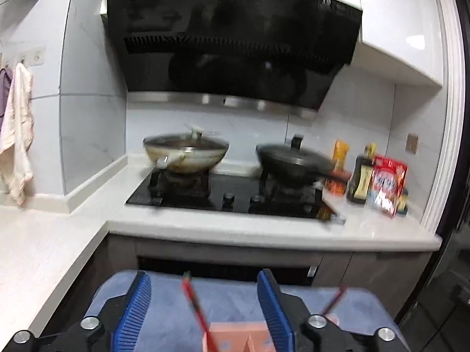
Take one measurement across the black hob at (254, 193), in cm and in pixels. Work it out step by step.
Physical size ≈ 71.0 cm
Opposite edges: (141, 183), (322, 199)
Size in the image = √((322 - 141)² + (199 - 183)²) = 182 px
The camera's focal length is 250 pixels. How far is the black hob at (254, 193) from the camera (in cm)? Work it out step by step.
Distance from the camera = focal length × physical size / size in the image = 250 × 71.0 / 182 = 97.5 cm
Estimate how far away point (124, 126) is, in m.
1.12
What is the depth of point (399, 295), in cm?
81.4
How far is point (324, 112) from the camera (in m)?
1.06
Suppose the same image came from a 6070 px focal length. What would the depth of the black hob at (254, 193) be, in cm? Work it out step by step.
Distance from the camera = focal length × physical size / size in the image = 6070 × 71.0 / 182 = 2368.0 cm
